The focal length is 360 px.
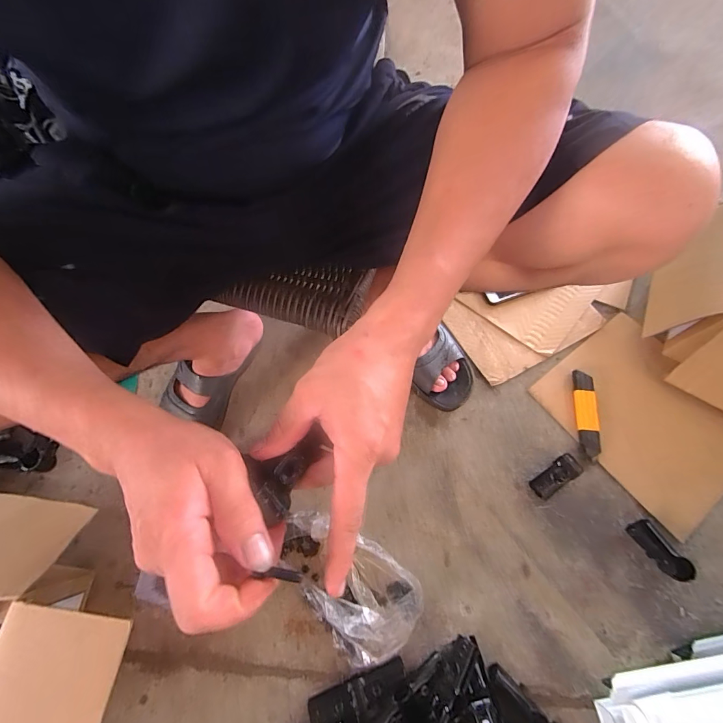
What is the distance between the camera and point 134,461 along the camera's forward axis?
23.2 cm

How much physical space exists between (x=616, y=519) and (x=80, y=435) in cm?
69.4

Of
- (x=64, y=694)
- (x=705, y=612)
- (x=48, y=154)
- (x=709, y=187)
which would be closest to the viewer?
(x=709, y=187)

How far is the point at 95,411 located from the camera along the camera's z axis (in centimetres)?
24.2

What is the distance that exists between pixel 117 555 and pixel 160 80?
24.70 inches

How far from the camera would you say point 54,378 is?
0.240 m

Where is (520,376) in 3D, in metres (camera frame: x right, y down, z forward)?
(0.284, 0.027, 0.648)

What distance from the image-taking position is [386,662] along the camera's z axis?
0.489 metres

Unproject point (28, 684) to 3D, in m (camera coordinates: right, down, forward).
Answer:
(-0.355, 0.344, 0.388)

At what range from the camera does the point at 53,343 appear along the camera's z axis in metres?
0.255

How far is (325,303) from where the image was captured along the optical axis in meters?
0.469

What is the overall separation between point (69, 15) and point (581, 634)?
0.797 meters

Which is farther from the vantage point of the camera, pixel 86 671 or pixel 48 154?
pixel 86 671

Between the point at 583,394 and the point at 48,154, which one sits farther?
the point at 583,394

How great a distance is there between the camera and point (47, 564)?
0.456m

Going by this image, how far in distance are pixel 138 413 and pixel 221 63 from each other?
228mm

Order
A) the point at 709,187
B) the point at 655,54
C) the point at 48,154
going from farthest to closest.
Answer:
1. the point at 655,54
2. the point at 48,154
3. the point at 709,187

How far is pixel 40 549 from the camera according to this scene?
0.459 m

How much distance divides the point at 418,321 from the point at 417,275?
32 millimetres

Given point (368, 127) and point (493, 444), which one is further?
point (493, 444)

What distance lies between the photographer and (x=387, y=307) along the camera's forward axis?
0.840 ft

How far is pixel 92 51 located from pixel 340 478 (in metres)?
0.281

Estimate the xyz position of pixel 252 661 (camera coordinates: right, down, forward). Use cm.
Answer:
(-15.2, 41.8, 50.6)
